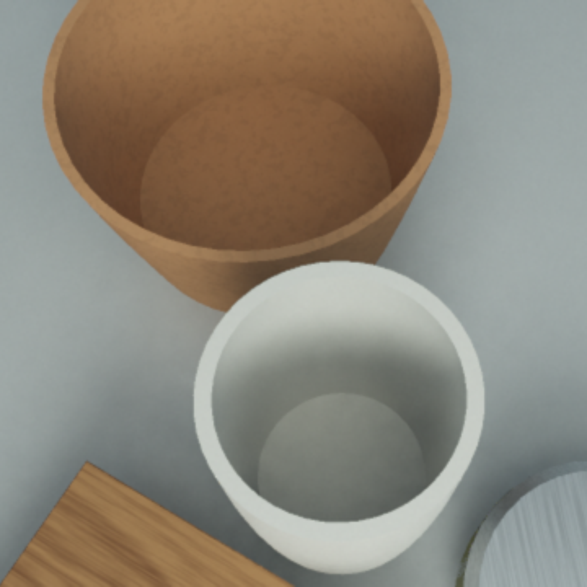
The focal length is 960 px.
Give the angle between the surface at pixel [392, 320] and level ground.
89°

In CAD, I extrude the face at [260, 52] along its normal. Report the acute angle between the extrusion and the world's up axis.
80°

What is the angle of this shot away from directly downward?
23°

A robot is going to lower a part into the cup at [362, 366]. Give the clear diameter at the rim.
6.3 centimetres

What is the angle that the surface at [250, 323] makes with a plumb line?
1°

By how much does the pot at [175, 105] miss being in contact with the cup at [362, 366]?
1.5 centimetres

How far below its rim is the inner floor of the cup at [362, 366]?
9.0 centimetres

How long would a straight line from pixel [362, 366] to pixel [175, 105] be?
13.7 centimetres

